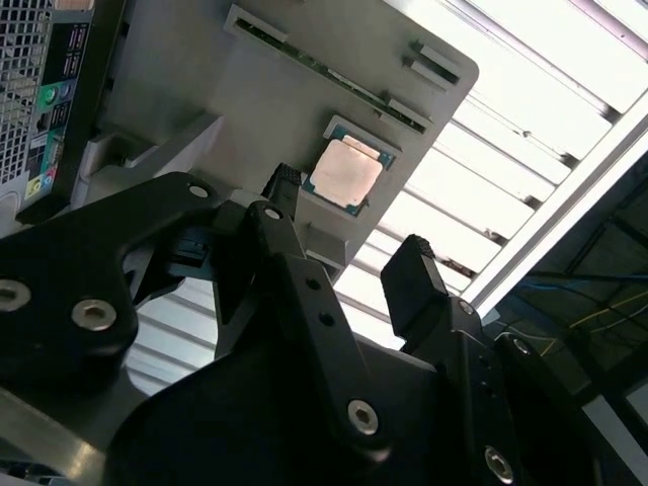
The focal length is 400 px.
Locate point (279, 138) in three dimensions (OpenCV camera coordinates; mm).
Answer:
(-31, -74, 292)

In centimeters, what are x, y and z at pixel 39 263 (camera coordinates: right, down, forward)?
(-4.8, 0.4, 6.7)

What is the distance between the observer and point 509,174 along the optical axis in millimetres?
310

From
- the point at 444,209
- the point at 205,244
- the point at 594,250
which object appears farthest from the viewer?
the point at 594,250

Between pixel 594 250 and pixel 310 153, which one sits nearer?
pixel 310 153

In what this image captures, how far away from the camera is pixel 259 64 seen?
268 millimetres

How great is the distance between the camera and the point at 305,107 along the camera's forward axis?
0.923 ft

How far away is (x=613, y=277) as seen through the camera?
4.068 feet

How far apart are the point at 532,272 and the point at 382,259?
1100mm

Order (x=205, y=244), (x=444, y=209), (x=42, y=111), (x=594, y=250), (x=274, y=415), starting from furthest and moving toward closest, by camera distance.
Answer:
(x=594, y=250) > (x=444, y=209) > (x=42, y=111) > (x=205, y=244) > (x=274, y=415)

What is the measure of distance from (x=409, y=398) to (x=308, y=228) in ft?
0.826

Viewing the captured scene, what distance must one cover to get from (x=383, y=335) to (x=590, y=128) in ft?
0.807

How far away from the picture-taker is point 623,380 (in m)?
1.180

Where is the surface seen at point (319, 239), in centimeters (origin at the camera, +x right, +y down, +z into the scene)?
(-0.2, 0.0, 31.5)

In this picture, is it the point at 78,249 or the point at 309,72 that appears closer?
the point at 78,249

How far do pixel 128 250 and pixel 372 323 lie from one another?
32.7cm

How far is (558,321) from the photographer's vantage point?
1.372m

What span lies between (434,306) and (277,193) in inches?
2.48

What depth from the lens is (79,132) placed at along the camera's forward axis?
28.2 cm

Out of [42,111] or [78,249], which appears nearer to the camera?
[78,249]

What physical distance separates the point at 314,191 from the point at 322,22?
0.112 metres

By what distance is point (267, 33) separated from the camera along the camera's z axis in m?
0.241

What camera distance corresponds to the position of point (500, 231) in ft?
1.095
